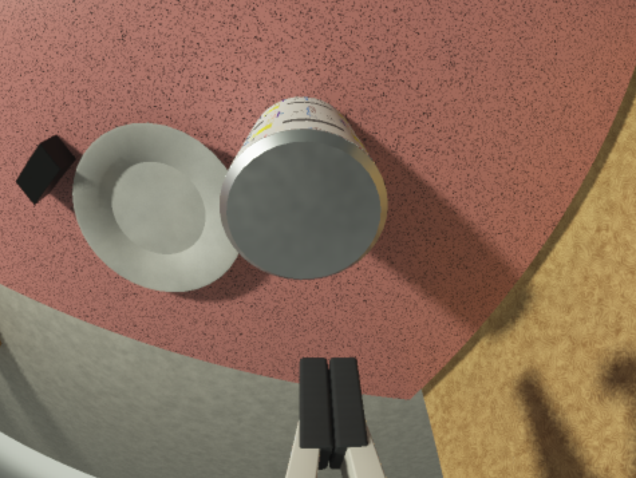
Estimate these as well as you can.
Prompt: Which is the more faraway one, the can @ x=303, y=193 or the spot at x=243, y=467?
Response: The spot at x=243, y=467.

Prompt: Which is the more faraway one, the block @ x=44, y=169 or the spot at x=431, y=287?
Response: The spot at x=431, y=287.

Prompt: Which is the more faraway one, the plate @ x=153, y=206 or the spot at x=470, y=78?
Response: The plate @ x=153, y=206.

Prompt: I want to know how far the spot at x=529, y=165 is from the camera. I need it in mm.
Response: 246 millimetres.

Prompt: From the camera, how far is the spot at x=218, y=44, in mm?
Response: 191 millimetres.

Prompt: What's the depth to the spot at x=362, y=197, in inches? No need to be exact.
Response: 5 inches.

